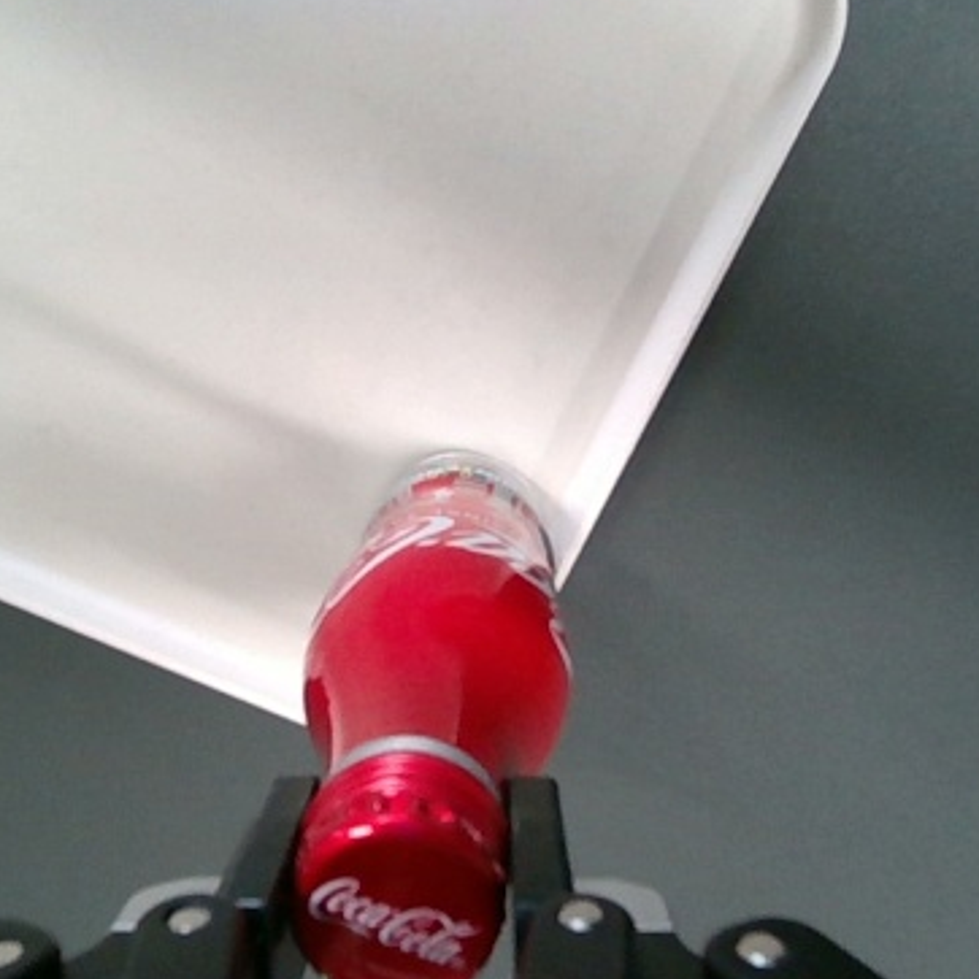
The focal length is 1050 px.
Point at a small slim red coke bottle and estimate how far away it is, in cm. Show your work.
Pixel: (436, 650)
Edges: (308, 723), (554, 736)
Size in the image = √((554 − 308)² + (736 − 723)²) = 246 px
Physical size ≈ 4.2 cm
Distance from the camera = focal length × physical size / size in the image = 1050 × 4.2 / 246 = 17.9 cm
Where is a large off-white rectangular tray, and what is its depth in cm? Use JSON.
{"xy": [77, 198], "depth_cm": 28.1}
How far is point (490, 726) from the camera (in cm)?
16.1
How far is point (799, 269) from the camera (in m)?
0.30
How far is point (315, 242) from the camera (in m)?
0.29
